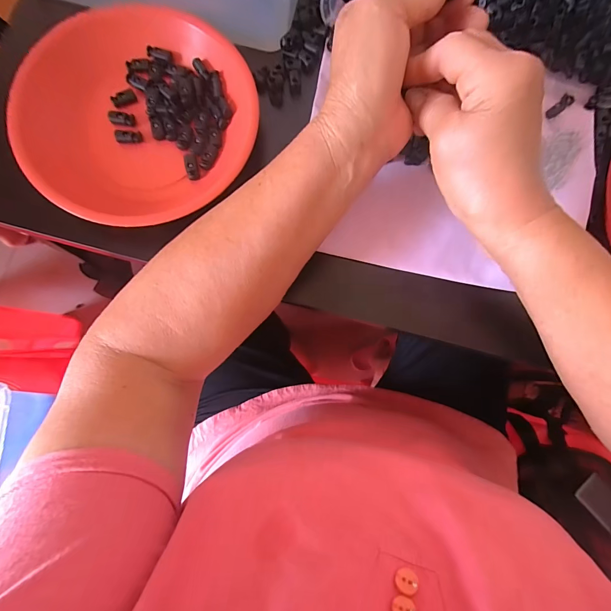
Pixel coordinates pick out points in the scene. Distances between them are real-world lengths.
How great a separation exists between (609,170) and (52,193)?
1.514ft

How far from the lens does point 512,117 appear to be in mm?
188

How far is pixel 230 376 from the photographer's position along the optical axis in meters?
0.429

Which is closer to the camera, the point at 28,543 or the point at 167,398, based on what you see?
the point at 28,543

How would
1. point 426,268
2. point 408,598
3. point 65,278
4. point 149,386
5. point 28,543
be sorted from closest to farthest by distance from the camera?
point 28,543 → point 408,598 → point 149,386 → point 426,268 → point 65,278

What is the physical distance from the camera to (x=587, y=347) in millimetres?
212

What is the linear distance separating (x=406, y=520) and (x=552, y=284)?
17.1 cm

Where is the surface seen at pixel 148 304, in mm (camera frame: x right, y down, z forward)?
(-106, 1, 227)

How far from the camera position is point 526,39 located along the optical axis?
12.83 inches

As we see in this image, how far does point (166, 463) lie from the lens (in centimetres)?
20.6

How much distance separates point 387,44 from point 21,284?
1.362 m

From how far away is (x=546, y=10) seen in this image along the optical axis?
0.318 meters

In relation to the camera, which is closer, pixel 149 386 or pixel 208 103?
pixel 149 386

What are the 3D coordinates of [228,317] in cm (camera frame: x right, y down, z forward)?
(-5.5, 1.0, 23.9)

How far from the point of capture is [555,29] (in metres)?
0.320

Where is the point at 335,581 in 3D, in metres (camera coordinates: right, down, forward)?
(0.015, 0.141, 0.158)

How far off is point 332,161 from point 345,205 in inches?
1.24

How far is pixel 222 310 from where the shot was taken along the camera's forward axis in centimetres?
23.5

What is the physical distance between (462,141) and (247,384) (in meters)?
0.360

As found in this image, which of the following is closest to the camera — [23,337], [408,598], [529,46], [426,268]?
[408,598]

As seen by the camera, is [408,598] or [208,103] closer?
[408,598]

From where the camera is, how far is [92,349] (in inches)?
8.95

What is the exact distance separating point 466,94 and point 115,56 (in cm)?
29.6
